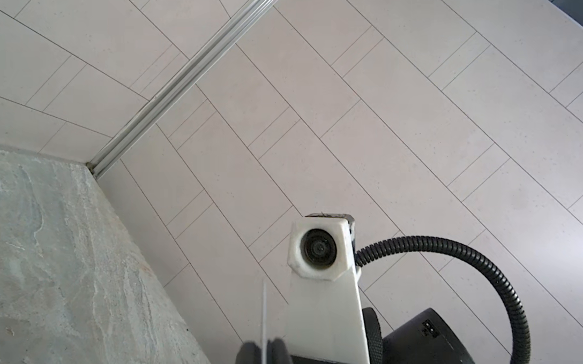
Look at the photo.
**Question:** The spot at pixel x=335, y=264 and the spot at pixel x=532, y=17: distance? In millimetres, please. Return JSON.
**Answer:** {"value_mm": 795}

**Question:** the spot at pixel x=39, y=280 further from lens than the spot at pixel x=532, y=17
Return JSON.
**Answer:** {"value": false}

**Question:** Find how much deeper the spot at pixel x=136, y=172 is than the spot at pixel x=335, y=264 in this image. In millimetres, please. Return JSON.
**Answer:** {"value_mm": 632}

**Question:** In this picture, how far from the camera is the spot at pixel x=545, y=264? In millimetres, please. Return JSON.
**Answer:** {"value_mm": 716}

